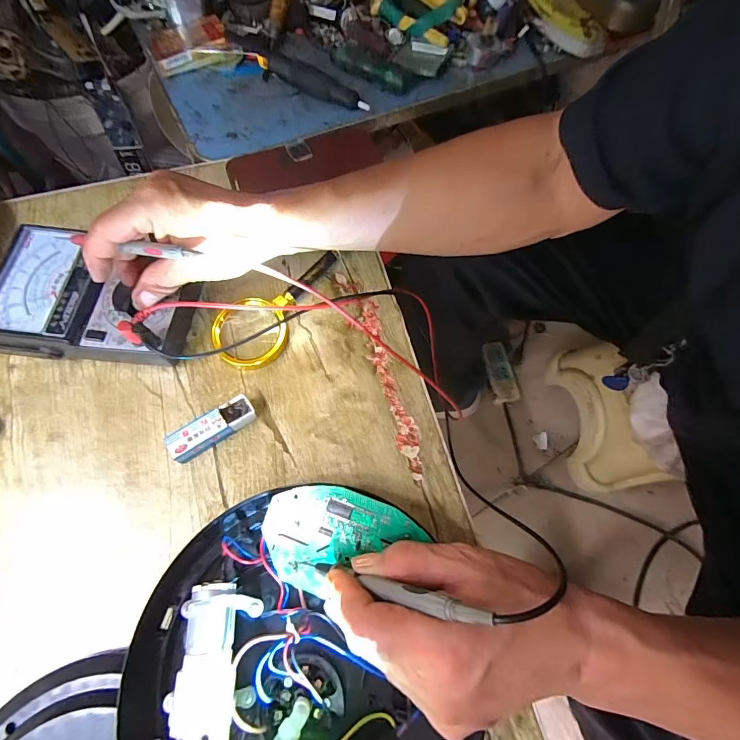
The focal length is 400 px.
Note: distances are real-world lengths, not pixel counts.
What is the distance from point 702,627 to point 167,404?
1.338 ft

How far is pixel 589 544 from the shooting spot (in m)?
0.764

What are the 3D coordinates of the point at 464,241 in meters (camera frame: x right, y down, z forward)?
(0.079, -0.107, 0.336)

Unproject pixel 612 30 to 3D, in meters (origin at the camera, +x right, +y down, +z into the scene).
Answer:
(0.325, -0.454, 0.540)

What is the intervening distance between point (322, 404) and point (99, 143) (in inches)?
27.44

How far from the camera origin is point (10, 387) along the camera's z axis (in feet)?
1.192

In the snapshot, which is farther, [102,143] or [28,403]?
[102,143]

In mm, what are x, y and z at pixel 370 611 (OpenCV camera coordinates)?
(0, 123, 206)

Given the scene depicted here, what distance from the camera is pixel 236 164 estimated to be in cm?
43.8

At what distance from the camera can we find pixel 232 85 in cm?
52.5

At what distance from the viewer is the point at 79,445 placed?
0.345 meters

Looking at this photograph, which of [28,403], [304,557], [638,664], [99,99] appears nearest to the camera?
[638,664]

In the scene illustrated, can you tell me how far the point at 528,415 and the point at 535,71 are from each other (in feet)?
1.972

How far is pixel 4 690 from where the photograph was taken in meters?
0.282

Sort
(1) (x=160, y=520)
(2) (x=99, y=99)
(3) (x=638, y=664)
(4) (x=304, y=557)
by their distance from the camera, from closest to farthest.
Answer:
(3) (x=638, y=664) < (4) (x=304, y=557) < (1) (x=160, y=520) < (2) (x=99, y=99)

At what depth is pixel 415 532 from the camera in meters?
0.278

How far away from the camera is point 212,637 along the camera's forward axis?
25.2cm

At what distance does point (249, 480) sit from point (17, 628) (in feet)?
0.629

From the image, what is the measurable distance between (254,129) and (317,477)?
428 millimetres

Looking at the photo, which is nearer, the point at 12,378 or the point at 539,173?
the point at 539,173

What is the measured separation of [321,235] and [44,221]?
0.341 m

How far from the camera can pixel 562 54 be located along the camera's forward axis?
0.578 meters

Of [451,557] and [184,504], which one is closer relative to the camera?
[451,557]
